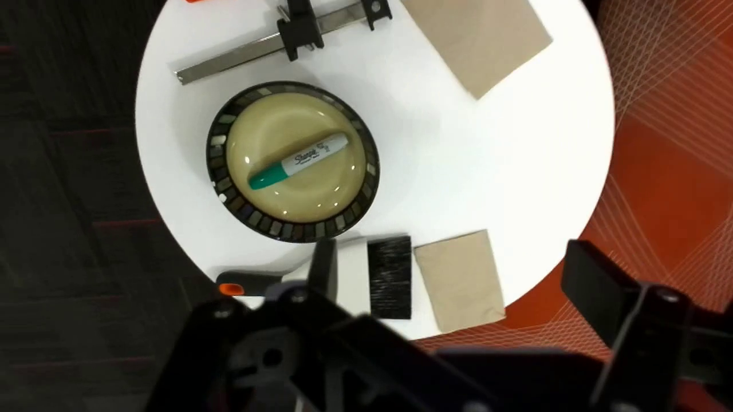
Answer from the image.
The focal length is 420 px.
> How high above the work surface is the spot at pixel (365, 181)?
3.4 centimeters
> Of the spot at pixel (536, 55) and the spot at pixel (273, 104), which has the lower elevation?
The spot at pixel (536, 55)
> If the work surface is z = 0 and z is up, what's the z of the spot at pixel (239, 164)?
3.0 centimeters
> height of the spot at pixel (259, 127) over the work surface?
2.0 centimeters
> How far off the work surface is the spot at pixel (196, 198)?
0.0 centimeters
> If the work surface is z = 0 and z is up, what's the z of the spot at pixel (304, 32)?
2.0 centimeters
